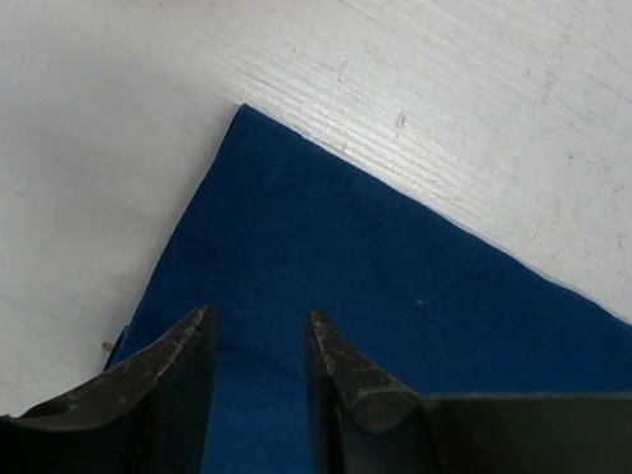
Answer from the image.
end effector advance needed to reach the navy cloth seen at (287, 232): 59 mm.
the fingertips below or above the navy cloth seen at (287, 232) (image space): Below.
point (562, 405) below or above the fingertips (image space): Below.
